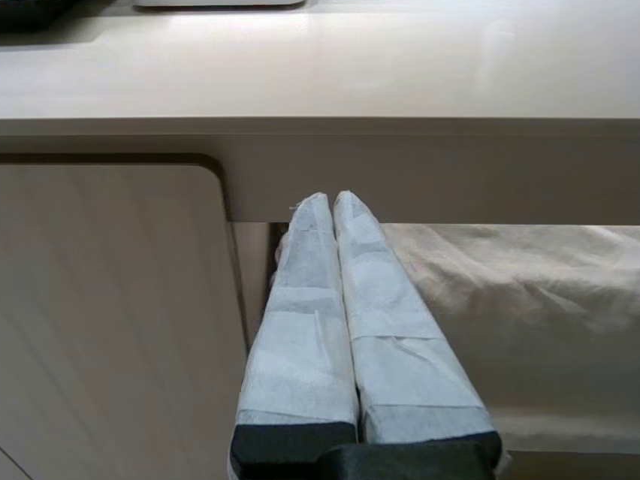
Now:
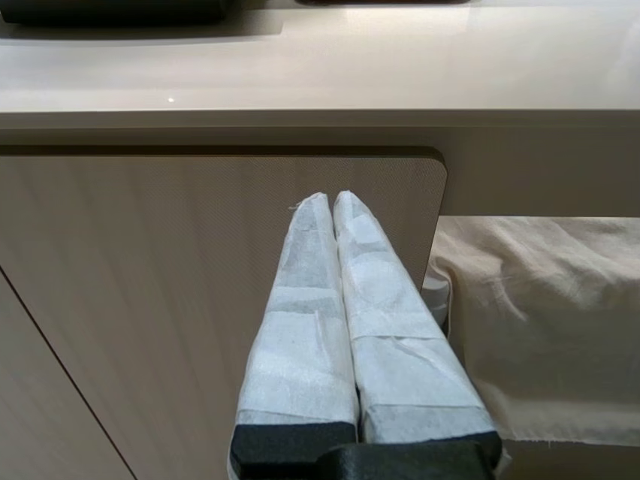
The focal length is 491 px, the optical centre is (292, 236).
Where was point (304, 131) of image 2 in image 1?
[72, 139]
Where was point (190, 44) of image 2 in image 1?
[0, 52]
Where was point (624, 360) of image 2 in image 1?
[498, 364]
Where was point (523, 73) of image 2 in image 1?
[299, 81]
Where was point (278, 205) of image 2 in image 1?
[68, 211]
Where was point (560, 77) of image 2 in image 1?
[332, 85]
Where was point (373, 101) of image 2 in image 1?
[134, 109]
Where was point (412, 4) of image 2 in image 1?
[242, 11]
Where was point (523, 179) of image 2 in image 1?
[303, 186]
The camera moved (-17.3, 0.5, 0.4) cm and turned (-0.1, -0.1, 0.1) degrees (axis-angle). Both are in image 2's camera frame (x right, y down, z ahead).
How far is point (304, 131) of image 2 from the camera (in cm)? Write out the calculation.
In image 1: (72, 139)
Lens distortion: small
With the camera's turn undone = (72, 139) rotated by (0.1, 0.1, -0.1) degrees = (73, 139)
Parallax in x = 73 - 304 = -231 px
Pixels from centre = 73 - 292 = -219 px
Depth = (focal length * move right - pixels from centre * move ahead) / parallax = (491 * (-17.3) - (-219) * 0.4) / (-231) = (-8494.3 - (-87.6)) / (-231) = -8406.7 / (-231) = 36.4 cm
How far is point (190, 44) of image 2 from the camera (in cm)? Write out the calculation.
In image 1: (0, 52)
Lens distortion: small
With the camera's turn undone = (0, 52) rotated by (0.1, 0.1, -0.1) degrees = (1, 52)
Parallax in x = 1 - 190 = -189 px
Pixels from centre = 1 - 292 = -291 px
Depth = (focal length * move right - pixels from centre * move ahead) / parallax = (491 * (-17.3) - (-291) * 0.4) / (-189) = (-8494.3 - (-116.4)) / (-189) = -8377.9 / (-189) = 44.3 cm
